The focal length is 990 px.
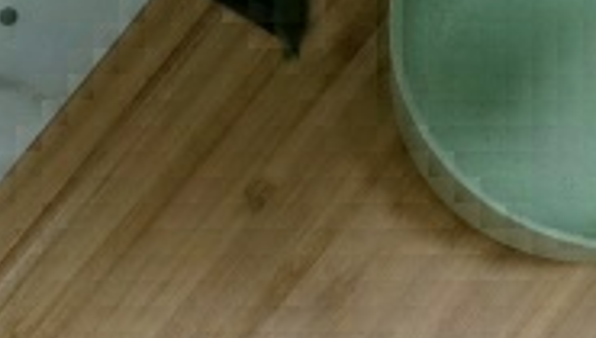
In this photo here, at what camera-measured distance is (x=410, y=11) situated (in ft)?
0.887

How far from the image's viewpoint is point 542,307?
0.930 feet

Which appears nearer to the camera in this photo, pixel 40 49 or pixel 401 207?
pixel 401 207

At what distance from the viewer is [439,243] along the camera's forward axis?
28.9 cm

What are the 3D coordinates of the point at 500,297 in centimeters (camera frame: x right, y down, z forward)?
(5.9, 3.7, 28.5)

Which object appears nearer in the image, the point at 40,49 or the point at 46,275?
the point at 46,275

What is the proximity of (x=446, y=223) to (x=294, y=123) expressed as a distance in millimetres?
54

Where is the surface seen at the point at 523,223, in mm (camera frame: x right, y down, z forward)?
(54, 13, 237)

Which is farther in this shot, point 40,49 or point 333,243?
point 40,49

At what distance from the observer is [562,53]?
297 mm

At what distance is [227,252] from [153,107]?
4.9 cm

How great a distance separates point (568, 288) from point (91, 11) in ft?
0.565

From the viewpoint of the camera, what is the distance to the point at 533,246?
0.258 m

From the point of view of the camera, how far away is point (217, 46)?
30.4 centimetres

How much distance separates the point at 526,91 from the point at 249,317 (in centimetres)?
10.5

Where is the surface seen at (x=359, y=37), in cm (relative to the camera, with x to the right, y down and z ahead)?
(1.8, -4.0, 30.4)

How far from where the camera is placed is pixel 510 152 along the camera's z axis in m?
0.291

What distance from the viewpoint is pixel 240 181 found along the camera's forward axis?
295 mm

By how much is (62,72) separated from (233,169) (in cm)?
6.9

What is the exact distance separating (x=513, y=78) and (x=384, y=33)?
4.1 centimetres

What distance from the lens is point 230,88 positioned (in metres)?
0.301
